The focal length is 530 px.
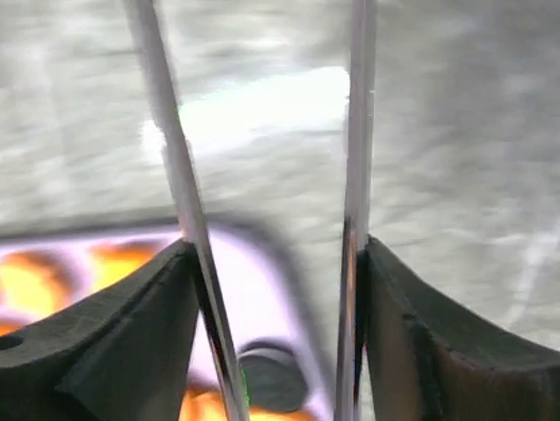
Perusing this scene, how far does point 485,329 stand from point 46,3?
211 mm

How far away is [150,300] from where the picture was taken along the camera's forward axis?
9.9 cm

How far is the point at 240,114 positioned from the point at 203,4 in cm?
4.5

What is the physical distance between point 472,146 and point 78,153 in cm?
18.0

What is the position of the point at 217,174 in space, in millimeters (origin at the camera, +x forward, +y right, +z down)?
(241, -28, -16)

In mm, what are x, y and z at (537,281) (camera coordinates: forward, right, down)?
(226, 111, 30)

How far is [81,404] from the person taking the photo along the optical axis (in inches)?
2.69

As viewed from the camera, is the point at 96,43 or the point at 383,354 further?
the point at 96,43

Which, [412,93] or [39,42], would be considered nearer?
[412,93]

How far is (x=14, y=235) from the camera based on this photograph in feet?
0.999

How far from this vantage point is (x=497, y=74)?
0.595ft

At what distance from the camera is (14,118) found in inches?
10.04

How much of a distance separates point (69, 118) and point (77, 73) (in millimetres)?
24

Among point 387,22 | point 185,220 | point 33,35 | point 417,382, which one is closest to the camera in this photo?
point 417,382

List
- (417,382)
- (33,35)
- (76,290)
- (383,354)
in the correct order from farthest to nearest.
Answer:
(76,290), (33,35), (383,354), (417,382)

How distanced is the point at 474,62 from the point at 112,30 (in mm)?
142

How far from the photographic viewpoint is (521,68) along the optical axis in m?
0.178

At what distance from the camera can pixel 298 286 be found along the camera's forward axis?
266 millimetres

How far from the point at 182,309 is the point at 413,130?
0.396 feet

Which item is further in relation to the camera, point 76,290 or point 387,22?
point 76,290

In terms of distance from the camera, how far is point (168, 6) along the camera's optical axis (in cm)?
20.1

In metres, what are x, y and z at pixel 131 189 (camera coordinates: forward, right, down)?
(0.260, -0.072, -0.010)

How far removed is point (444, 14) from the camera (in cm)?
17.5
